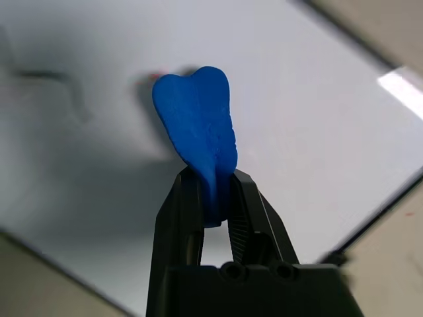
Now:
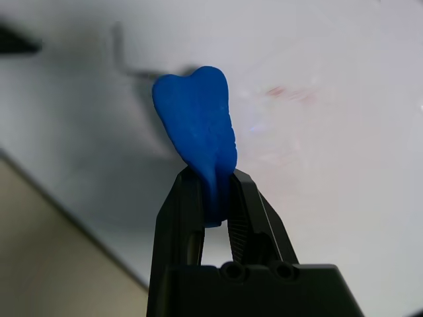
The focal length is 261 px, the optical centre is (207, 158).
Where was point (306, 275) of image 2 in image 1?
on the gripper
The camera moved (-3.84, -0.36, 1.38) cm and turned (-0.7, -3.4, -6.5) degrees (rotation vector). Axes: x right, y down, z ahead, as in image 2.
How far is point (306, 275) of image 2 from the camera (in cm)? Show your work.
Match in image 1: it moves with the camera, so can't triangulate
Depth ≈ 6.6 cm
